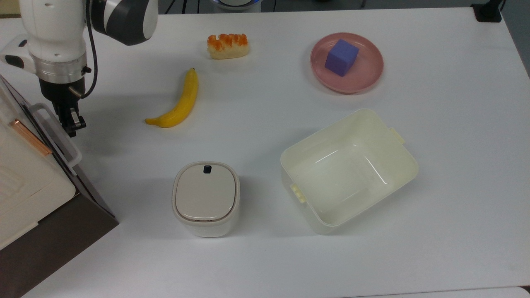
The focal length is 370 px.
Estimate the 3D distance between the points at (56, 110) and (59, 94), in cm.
8.9
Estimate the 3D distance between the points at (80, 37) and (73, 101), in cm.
13.4
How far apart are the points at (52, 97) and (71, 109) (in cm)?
4.1
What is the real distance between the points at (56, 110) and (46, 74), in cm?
13.3
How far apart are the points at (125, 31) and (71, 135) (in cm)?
29.0
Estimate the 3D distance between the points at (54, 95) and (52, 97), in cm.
0.9
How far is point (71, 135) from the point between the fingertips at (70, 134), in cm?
1.7
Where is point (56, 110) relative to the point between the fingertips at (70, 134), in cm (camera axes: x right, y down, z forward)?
0.4, -4.5, -6.1
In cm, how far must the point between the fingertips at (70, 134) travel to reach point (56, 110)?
7.6
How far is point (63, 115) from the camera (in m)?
0.730
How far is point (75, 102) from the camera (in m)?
0.685
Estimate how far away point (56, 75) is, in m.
0.615
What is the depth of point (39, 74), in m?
0.618
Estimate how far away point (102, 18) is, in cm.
61.0
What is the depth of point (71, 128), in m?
0.700
